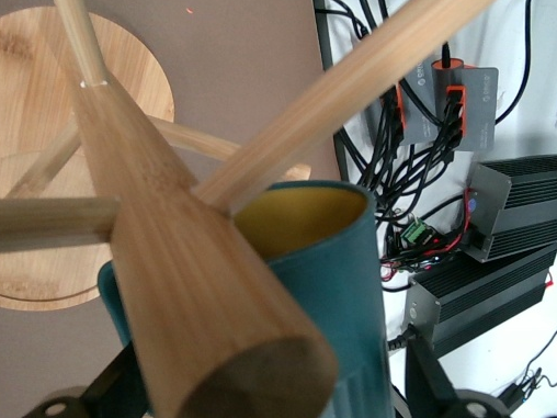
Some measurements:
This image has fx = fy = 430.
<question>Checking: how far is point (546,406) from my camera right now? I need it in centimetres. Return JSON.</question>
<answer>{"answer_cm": 110.1}</answer>
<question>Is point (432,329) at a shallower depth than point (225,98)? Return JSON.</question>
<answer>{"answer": false}</answer>
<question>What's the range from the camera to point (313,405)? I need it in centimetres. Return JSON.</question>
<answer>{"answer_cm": 5.9}</answer>
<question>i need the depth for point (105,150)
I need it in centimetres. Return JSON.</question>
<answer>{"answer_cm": 11.7}</answer>
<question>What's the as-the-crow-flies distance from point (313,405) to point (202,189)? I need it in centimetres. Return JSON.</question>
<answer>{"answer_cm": 4.6}</answer>
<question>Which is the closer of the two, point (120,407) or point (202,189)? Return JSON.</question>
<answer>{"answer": "point (202,189)"}</answer>
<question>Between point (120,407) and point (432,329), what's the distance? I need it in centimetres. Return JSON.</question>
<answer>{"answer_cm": 49.8}</answer>
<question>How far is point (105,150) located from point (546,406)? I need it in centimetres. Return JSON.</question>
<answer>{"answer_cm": 136.7}</answer>
